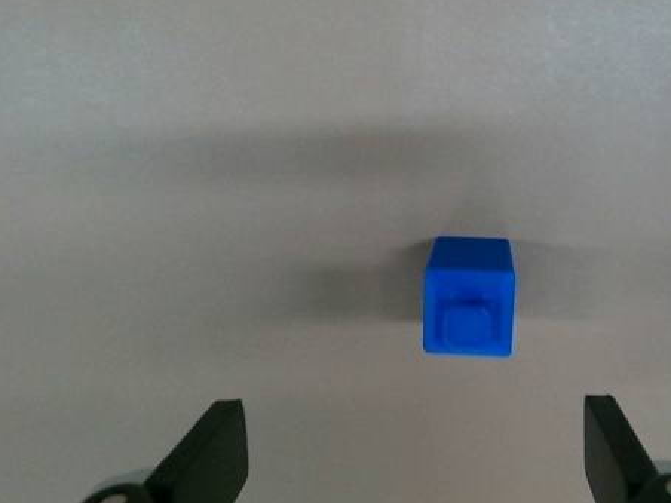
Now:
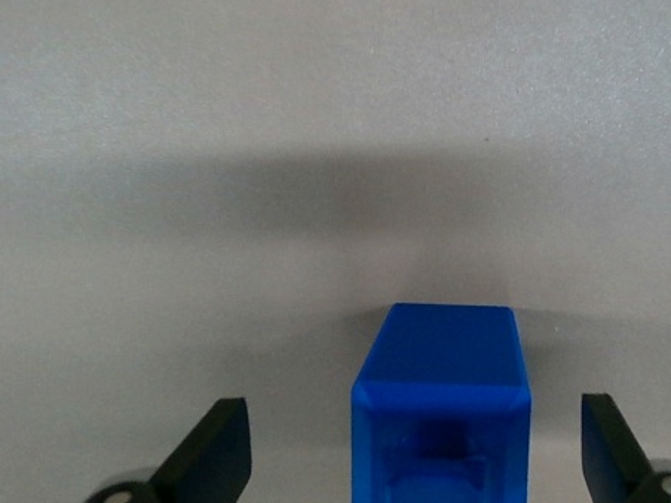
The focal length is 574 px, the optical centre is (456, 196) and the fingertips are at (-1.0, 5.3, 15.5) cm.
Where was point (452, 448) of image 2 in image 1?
[474, 300]
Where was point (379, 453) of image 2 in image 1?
[439, 301]
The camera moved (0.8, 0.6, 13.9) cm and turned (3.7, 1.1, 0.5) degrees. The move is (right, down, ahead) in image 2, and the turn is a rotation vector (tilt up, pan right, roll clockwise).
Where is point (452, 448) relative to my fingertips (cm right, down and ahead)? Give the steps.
In image 1: (474, 300)
Lens distortion: small
Without the rotation = (474, 300) rotated by (-3.7, -1.1, -0.5) degrees = (464, 339)
Parallax in y = 339 − 448 = -109 px
Pixels from centre = 339 − 196 = 143 px
Depth = (focal length × move down − pixels from centre × move ahead) / parallax = (574 × 0.6 − 143 × 13.9) / (-109) = (344.4 − 1987.7) / (-109) = -1643.3 / (-109) = 15.1 cm
Right of the camera = (x − centre x) × depth / focal length = (452 − 456) × 15.1 / 574 = -0.1 cm
Down from the camera = (y − centre y) × depth / focal length = (448 − 196) × 15.1 / 574 = 6.6 cm
From the fingertips = (right, down, depth) − fingertips = (-0.1, 6.6, 15.1) − (-1.0, 5.3, 15.5) = (0.9, 1.3, -0.4) cm
Between the fingers? maybe
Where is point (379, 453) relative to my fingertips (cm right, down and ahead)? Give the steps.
In image 1: (439, 301)
Lens distortion: small
Without the rotation = (439, 301) rotated by (-3.7, -1.1, -0.5) degrees = (429, 340)
Parallax in y = 340 − 453 = -113 px
Pixels from centre = 340 − 196 = 144 px
Depth = (focal length × move down − pixels from centre × move ahead) / parallax = (574 × 0.6 − 144 × 13.9) / (-113) = (344.4 − 2001.6) / (-113) = -1657.2 / (-113) = 14.7 cm
Right of the camera = (x − centre x) × depth / focal length = (379 − 456) × 14.7 / 574 = -2.0 cm
Down from the camera = (y − centre y) × depth / focal length = (453 − 196) × 14.7 / 574 = 6.6 cm
From the fingertips = (right, down, depth) − fingertips = (-2.0, 6.6, 14.7) − (-1.0, 5.3, 15.5) = (-1.0, 1.3, -0.8) cm
Between the fingers? maybe
